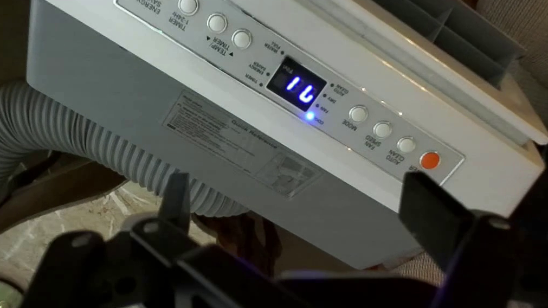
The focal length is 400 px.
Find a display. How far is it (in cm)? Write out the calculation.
Position in the image: (296, 84)
Endpoints: (276, 71), (316, 97)
Size in the image = √((316 - 276)² + (97 - 71)²) = 48 px
Actual size ≈ 3.9 cm
Distance = focal length × actual size / size in the image = 400 × 3.9 / 48 = 32.5 cm
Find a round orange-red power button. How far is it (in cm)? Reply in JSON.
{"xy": [430, 159], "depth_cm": 33.8}
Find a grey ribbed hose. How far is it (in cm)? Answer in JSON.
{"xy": [16, 123], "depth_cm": 64.4}
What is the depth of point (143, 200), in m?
0.738
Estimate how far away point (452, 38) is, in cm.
36.6
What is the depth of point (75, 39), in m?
0.344
